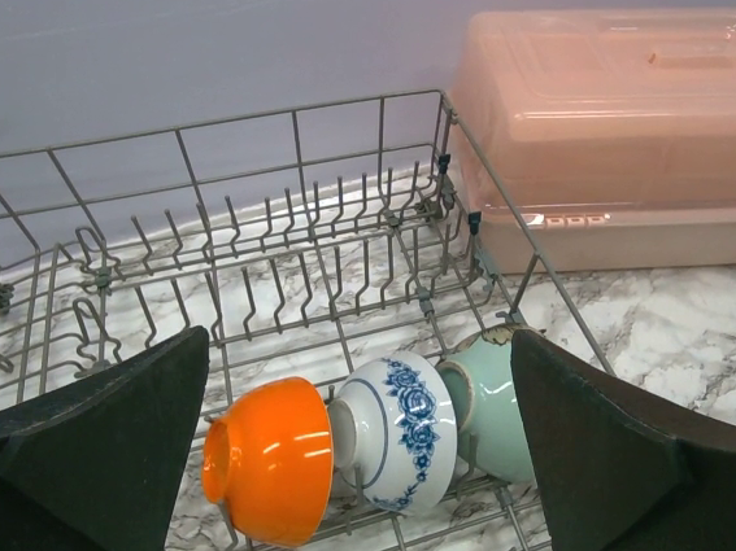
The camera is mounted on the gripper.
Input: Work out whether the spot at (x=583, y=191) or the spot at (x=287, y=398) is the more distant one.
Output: The spot at (x=583, y=191)
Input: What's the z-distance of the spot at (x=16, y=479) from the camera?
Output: ~7.3 cm
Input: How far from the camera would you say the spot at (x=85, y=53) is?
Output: ~43.3 cm
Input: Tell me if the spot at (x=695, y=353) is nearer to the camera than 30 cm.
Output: Nope
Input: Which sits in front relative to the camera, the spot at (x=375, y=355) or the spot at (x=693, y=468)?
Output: The spot at (x=693, y=468)
